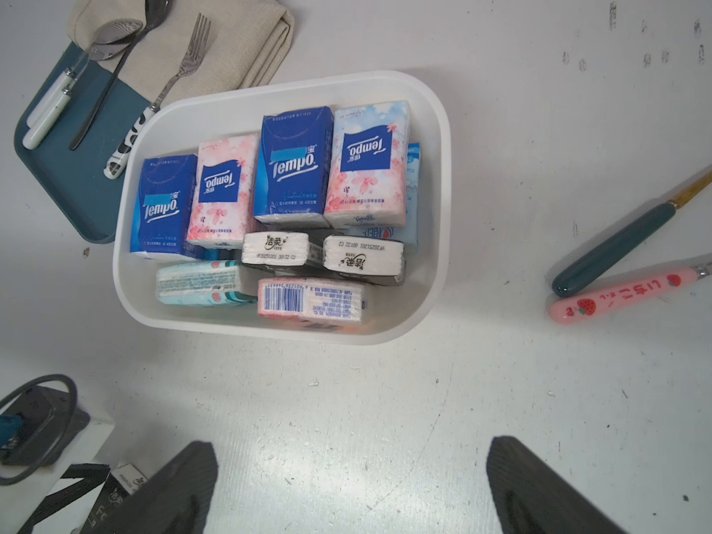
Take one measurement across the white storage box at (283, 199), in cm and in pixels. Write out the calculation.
Real size ≈ 16.2 cm
Edges: (276, 337), (290, 83)
Apparent size = √((290 − 276)² + (337 − 83)²) = 254 px
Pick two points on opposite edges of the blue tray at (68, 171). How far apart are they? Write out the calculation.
Real size ≈ 14.5 cm
Edges: (52, 199), (129, 87)
Apparent size = √((129 − 52)² + (199 − 87)²) = 136 px
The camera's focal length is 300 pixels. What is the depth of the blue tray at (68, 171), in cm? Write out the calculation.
Distance = focal length × real size / apparent size = 300 × 14.5 / 136 = 32.0 cm
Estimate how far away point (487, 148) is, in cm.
23.9
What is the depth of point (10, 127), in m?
0.387
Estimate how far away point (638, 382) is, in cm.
19.3
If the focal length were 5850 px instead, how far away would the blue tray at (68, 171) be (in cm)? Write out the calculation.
Distance = focal length × real size / apparent size = 5850 × 14.5 / 136 = 623.7 cm
